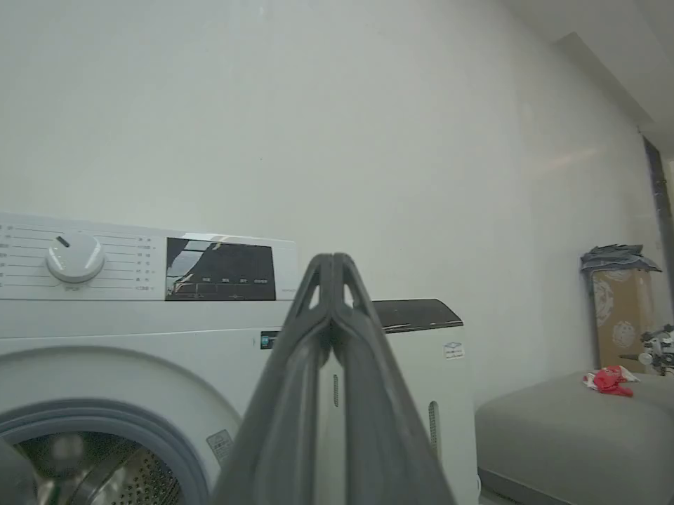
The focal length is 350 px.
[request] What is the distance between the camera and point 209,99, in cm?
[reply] 80.0 cm
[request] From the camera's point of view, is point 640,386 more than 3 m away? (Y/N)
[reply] N
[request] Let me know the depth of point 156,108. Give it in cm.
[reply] 73.1 cm
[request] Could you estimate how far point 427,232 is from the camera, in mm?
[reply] 1189 mm
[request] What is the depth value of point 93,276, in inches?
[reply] 16.1 in
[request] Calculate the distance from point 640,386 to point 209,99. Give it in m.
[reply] 1.921 m
